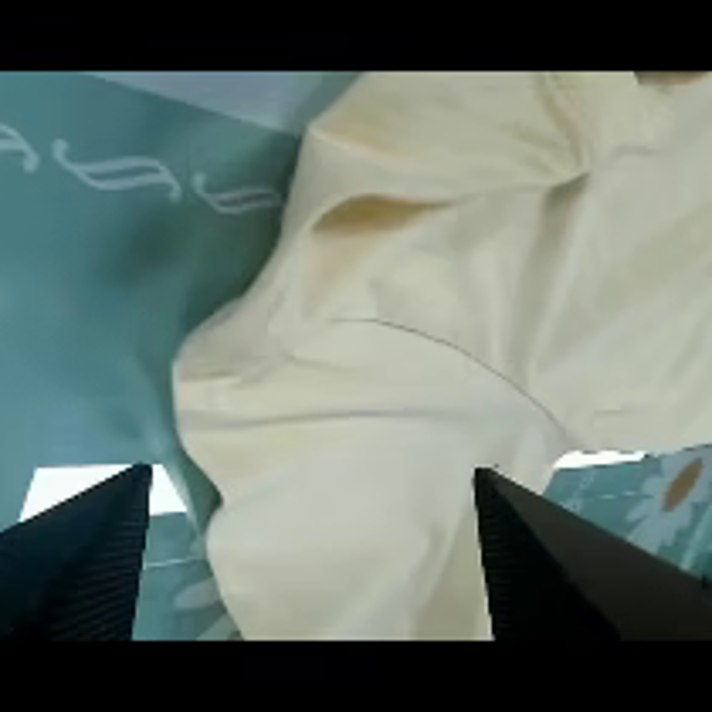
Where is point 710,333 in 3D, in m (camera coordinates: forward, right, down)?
(0.435, 0.186, -0.012)

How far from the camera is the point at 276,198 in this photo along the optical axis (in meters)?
0.218

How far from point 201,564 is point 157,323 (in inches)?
3.59

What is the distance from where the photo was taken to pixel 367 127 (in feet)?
0.749

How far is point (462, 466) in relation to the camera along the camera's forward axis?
336mm

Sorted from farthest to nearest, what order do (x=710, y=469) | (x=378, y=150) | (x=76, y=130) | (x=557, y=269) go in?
(x=710, y=469) → (x=557, y=269) → (x=378, y=150) → (x=76, y=130)

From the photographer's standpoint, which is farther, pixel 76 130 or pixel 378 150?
pixel 378 150

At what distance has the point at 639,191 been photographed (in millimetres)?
332

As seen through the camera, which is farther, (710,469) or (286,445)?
(710,469)

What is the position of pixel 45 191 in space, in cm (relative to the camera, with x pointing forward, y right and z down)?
(17.8, -6.8, -3.6)

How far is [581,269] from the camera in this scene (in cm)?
32.7

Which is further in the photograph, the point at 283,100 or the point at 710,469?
the point at 710,469

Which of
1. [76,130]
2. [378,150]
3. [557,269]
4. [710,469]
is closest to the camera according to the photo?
[76,130]

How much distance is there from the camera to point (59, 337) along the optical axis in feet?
0.637

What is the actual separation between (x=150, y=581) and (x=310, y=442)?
0.067 meters

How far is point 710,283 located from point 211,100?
11.78 inches

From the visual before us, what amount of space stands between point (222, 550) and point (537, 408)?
0.515 ft

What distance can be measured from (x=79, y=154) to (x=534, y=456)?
0.255 m

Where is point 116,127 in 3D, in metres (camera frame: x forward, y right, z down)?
(0.182, -0.054, -0.052)

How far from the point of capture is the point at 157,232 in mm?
200

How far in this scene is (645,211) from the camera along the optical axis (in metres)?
0.342

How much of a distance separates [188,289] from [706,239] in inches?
10.69

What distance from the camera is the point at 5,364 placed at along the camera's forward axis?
0.188 meters
